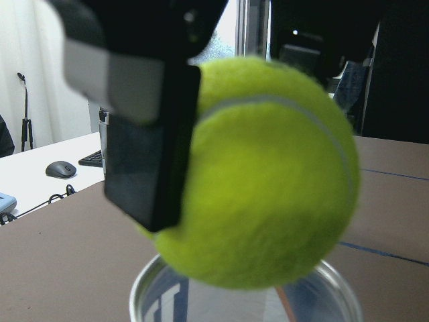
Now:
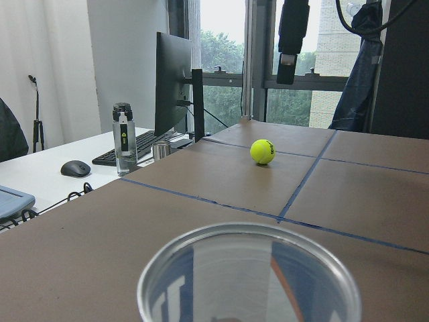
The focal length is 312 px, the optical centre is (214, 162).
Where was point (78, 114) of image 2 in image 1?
[67, 113]
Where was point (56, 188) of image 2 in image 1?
[39, 190]
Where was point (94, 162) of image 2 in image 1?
[80, 162]
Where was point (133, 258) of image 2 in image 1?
[110, 266]
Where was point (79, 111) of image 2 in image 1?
[69, 110]
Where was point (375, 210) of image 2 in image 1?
[361, 216]
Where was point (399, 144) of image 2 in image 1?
[388, 147]
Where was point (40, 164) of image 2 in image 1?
[25, 165]
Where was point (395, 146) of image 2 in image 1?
[384, 149]
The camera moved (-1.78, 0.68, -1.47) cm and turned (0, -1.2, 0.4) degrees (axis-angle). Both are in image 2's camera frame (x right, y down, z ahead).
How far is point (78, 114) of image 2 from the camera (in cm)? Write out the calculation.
Match in image 1: (67, 113)
Lens distortion: small
Corrected for the turn = (67, 113) rotated by (0, 1.2, -0.4) degrees = (75, 114)
Parallax in x = 75 − 78 = -3 px, too small to triangulate
Depth ≈ 240.6 cm
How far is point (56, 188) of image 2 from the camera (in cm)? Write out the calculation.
Match in image 1: (39, 190)
Lens distortion: small
Corrected for the turn = (39, 190) rotated by (0, 1.2, -0.4) degrees = (48, 191)
Parallax in x = 48 − 56 = -8 px, too small to triangulate
Depth ≈ 94.3 cm
